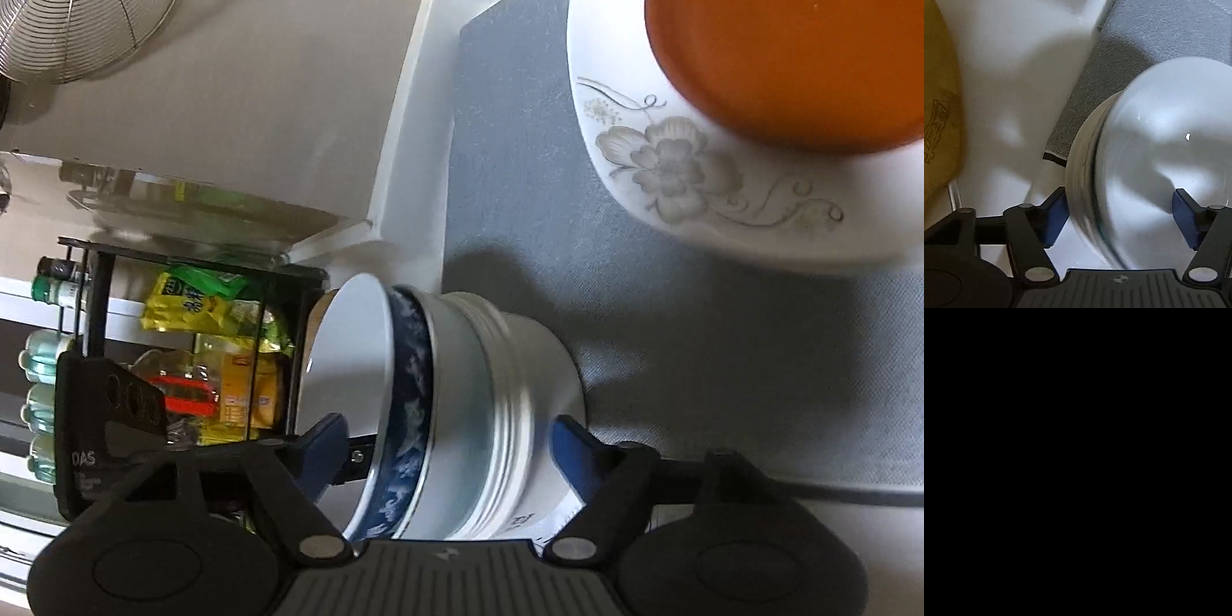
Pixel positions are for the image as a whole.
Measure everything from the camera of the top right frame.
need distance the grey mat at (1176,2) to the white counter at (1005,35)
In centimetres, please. 16.3
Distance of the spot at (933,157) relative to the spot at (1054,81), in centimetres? 10.4
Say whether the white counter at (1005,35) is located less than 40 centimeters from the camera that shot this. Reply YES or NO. YES
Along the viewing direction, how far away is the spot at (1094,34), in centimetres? 21.3
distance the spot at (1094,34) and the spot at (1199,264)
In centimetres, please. 19.6
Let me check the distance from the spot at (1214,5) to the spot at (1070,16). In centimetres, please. 15.6
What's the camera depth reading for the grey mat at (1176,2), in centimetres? 22.6
